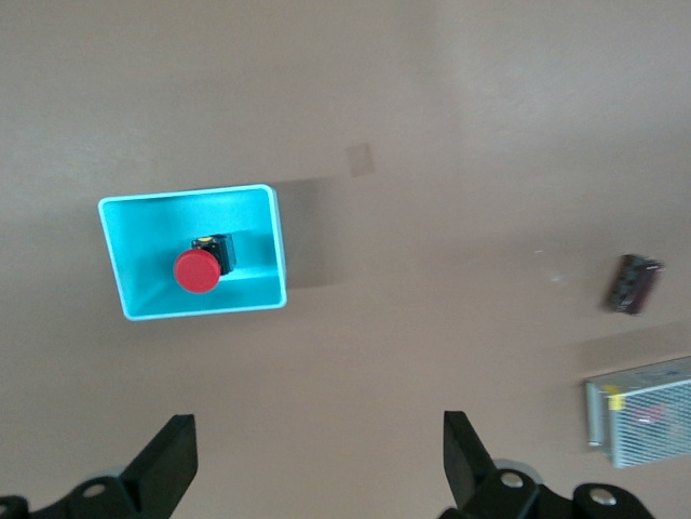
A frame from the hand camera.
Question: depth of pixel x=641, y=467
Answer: Somewhere near 20.6 in.

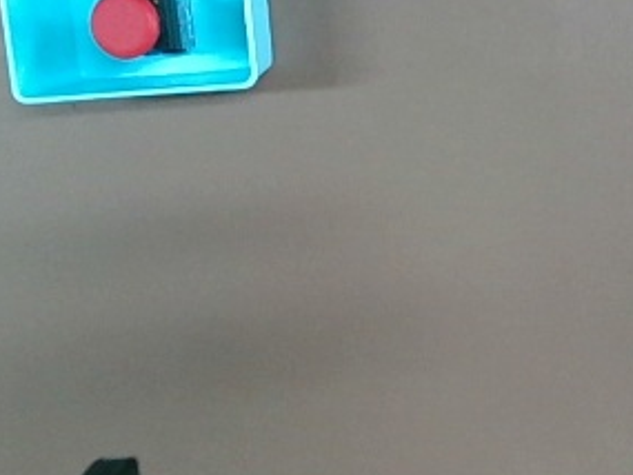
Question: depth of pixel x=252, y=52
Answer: Somewhere near 19.8 in.

